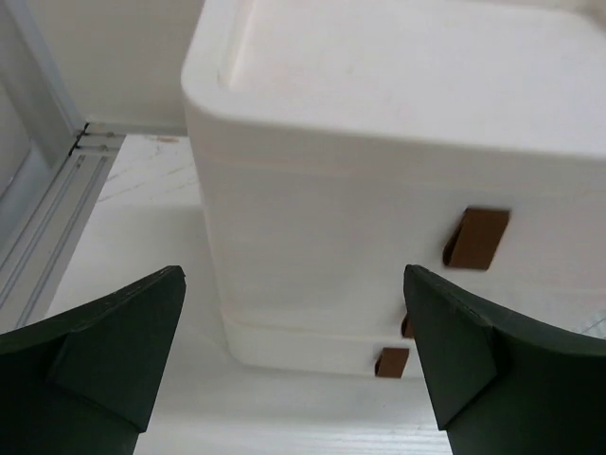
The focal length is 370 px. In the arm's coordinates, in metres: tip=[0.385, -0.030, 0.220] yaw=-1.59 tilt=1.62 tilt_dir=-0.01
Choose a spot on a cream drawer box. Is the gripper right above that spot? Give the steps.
Cream drawer box: at (350, 123)
Where the gripper would land: (277, 420)
Gap right in the image ≈ 0.019 m
Gap up in the image ≈ 0.035 m
Image right, in the arm's axes = (cos(yaw), sin(yaw)) = (cos(-1.59), sin(-1.59)) = (-0.019, -1.000)
Image up, in the arm's axes = (-sin(yaw), cos(yaw)) = (1.000, -0.019)
Move = gap right · image right + gap up · image up = 0.019 · (-0.019, -1.000) + 0.035 · (1.000, -0.019) = (0.035, -0.020) m
New position = tip + move = (0.385, -0.030) + (0.035, -0.020) = (0.420, -0.050) m
Distance to move = √(0.035² + (-0.020)²) = 0.040 m
Lined up (within 0.02 m)? 0.040 ≥ 0.02, so no
